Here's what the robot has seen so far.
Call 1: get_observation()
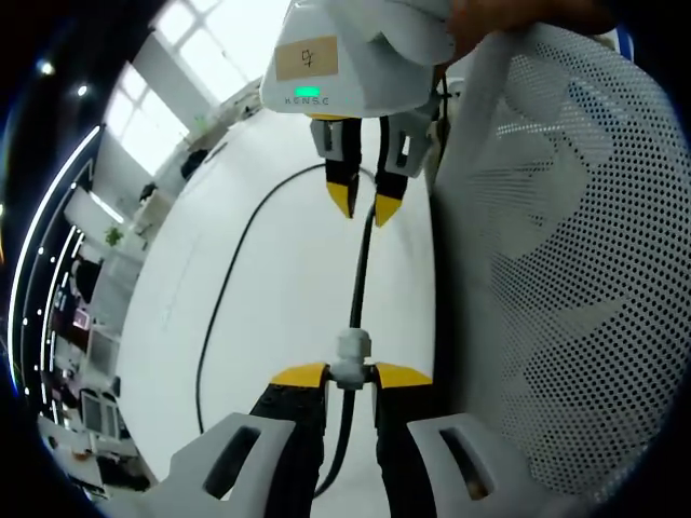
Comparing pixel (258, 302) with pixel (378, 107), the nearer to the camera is pixel (378, 107).
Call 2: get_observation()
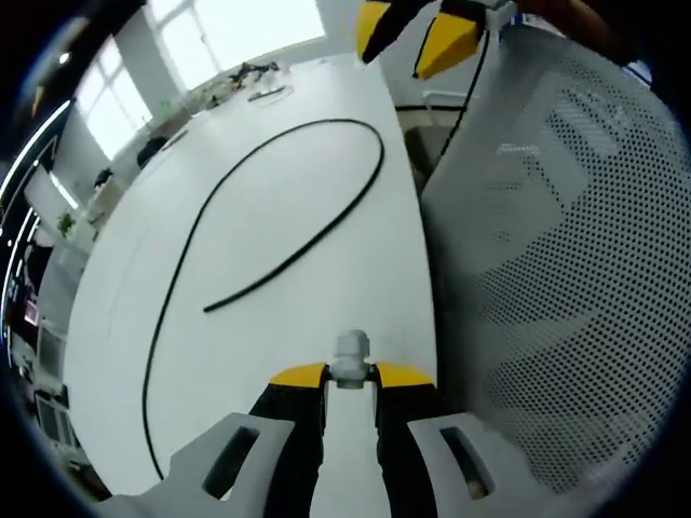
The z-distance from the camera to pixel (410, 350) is 17.2 centimetres.
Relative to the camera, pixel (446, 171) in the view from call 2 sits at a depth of 20.9 centimetres.
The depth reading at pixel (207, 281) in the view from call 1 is 39.5 centimetres.
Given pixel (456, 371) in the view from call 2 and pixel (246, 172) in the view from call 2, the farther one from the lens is pixel (246, 172) in the view from call 2.
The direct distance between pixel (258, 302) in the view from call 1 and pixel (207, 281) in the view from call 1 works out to 17.9 centimetres.
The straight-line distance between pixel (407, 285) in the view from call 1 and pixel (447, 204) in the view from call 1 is 10.4 centimetres.
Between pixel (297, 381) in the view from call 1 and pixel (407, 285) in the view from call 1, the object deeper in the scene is pixel (407, 285) in the view from call 1.
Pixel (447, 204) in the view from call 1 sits 23.9 centimetres from the camera.
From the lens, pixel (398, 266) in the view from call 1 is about 24.6 centimetres away.
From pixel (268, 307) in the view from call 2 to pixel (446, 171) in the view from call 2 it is 23.0 centimetres.
